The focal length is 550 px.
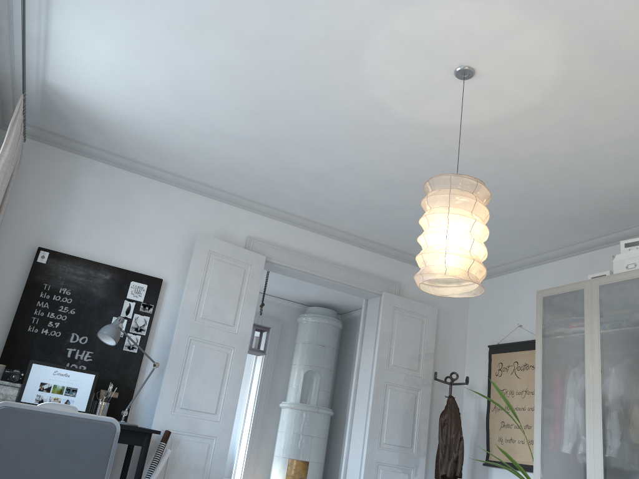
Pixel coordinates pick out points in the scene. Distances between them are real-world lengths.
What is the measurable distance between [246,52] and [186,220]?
6.68 ft

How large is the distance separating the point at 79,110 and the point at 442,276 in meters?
2.96

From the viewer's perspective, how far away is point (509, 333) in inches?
210

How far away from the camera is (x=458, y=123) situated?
11.3ft

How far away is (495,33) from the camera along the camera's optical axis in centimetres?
270

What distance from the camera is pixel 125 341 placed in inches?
169

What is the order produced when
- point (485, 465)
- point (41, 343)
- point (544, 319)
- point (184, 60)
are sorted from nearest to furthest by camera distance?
point (184, 60), point (41, 343), point (485, 465), point (544, 319)

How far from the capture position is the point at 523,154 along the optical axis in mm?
3672

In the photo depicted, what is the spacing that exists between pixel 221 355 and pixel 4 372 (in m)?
1.56

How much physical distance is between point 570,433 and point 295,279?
361 centimetres

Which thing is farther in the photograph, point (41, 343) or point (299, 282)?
point (299, 282)

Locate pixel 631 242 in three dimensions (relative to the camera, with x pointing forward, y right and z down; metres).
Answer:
(3.90, 2.20, -0.05)

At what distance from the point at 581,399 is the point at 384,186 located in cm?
346

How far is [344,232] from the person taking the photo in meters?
5.41

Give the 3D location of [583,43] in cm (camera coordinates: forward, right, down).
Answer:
(268, 128, -100)

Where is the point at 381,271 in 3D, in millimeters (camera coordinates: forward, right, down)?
(5616, 630, 223)

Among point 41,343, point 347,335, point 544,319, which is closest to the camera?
point 41,343

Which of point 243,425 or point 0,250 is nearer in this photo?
point 0,250

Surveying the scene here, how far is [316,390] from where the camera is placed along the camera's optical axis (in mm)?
7700

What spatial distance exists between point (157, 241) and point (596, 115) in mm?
3370

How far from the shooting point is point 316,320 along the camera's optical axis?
26.1 ft

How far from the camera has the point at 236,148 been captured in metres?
4.17

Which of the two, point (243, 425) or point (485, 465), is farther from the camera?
point (243, 425)
